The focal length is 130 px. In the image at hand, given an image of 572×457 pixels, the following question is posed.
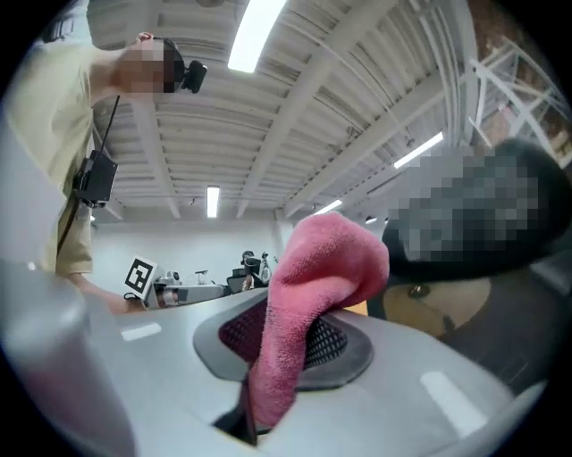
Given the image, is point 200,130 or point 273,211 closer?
point 200,130

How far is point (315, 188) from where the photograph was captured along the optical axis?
10.421 ft

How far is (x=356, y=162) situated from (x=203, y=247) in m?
3.963

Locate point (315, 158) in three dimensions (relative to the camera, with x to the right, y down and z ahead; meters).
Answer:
(0.556, -1.357, 2.576)

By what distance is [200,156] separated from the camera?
73.88 inches

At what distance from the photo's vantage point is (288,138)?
2.000m

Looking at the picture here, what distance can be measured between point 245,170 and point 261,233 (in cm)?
206.2

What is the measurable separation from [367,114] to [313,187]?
1959 millimetres

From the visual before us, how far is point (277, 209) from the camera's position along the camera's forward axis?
4.539 metres

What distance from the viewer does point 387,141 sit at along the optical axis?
2.250m

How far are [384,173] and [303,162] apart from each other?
262.8cm

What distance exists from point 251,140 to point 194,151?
0.941 metres

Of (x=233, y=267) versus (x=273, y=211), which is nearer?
(x=233, y=267)

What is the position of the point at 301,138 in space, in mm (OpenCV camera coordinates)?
(230, -1447, 2044)

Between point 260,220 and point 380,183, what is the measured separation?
3.928 meters

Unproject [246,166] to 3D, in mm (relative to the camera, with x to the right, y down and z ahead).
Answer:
(-803, -1114, 2408)

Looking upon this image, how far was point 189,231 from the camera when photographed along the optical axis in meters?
2.984

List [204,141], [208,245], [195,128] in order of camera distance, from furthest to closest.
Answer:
[208,245]
[204,141]
[195,128]

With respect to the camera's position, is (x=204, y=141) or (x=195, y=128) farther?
(x=204, y=141)

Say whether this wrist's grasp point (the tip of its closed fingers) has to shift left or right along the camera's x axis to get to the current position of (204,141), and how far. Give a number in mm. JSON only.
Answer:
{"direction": "left", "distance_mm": 1252}

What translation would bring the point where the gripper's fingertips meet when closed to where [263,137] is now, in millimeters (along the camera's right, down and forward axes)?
(-384, -1418, 1785)

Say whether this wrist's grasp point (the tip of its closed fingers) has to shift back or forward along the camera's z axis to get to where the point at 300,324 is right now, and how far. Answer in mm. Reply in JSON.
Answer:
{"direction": "back", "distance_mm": 39}

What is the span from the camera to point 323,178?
9.631 feet

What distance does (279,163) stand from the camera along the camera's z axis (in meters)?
2.535

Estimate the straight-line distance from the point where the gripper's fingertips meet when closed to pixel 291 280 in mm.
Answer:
39

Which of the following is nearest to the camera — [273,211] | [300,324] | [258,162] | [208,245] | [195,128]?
[300,324]

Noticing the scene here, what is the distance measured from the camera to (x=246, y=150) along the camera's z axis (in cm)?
204.5
